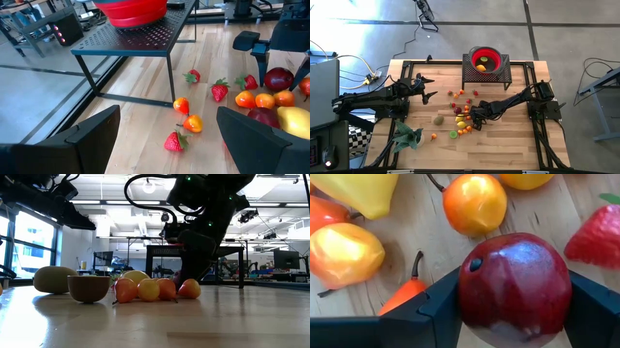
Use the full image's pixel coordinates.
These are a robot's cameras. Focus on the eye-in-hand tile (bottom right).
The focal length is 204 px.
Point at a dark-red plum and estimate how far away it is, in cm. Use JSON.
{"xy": [515, 288], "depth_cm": 6.8}
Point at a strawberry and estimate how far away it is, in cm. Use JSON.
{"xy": [611, 240], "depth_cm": 8.8}
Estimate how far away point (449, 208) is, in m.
0.090
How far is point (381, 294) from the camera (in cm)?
11.4
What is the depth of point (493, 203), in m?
0.091
